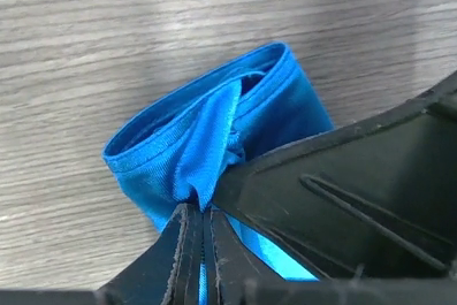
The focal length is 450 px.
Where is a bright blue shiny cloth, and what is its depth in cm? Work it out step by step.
Pixel: (257, 104)
Endpoints: (123, 191), (305, 77)
Apparent size = sqrt((305 - 123)**2 + (191 - 77)**2) = 215 px
Actual size ~ 7.7 cm
Depth = focal length * actual size / apparent size = 450 * 7.7 / 215 = 16.1 cm
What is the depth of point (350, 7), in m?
0.179
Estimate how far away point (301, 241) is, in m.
0.145
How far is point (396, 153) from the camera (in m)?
0.123
